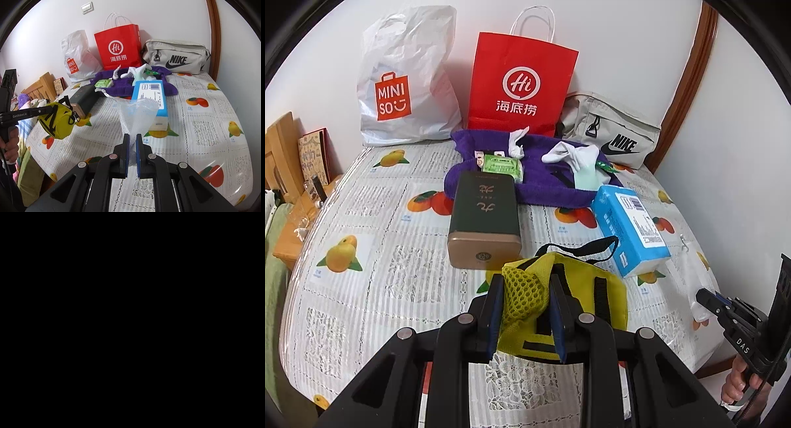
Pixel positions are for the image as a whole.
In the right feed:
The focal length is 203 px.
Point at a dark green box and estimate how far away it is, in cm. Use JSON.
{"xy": [483, 214], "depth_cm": 22.3}
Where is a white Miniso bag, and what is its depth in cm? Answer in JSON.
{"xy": [406, 82], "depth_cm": 25.6}
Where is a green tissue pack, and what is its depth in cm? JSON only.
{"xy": [501, 166], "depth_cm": 33.7}
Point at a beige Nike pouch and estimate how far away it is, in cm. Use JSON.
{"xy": [610, 132], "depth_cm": 47.3}
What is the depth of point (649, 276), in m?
0.299
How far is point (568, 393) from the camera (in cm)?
16.4
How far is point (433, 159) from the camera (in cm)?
37.0
